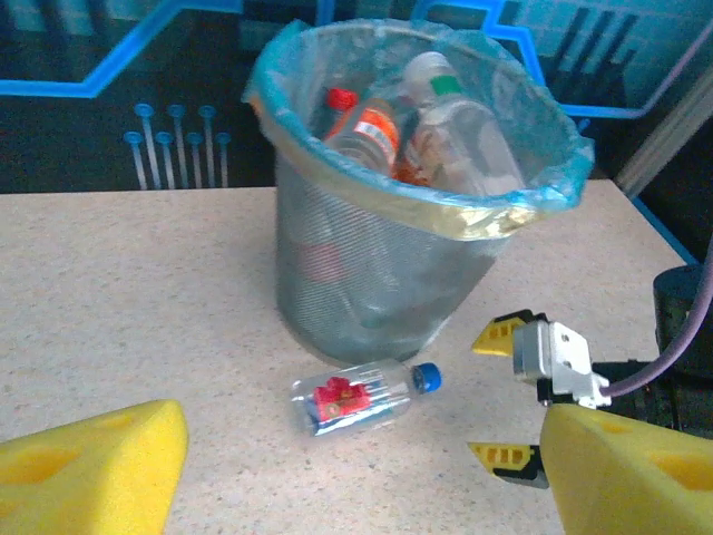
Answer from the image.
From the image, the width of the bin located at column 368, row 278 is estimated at 301 mm.
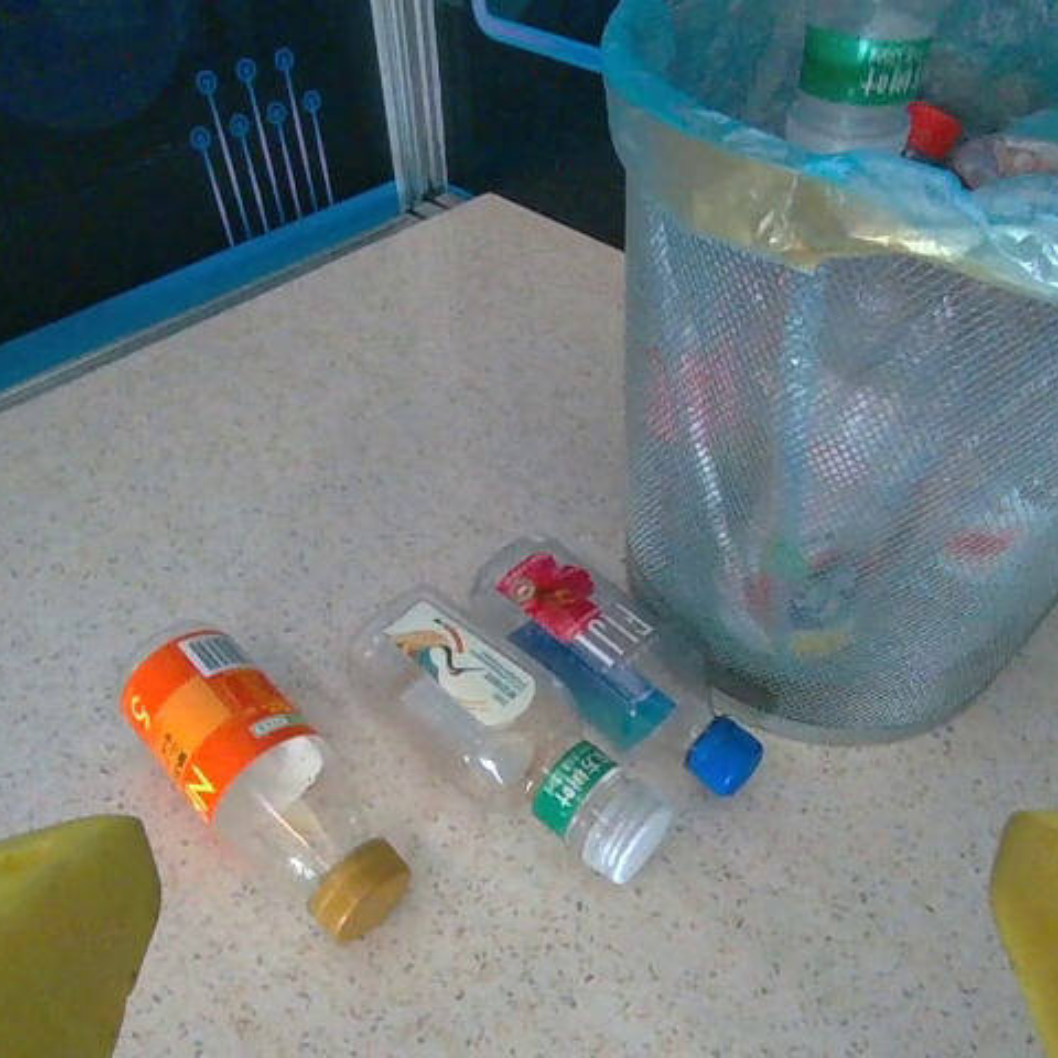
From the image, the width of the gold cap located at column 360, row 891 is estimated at 37 mm.
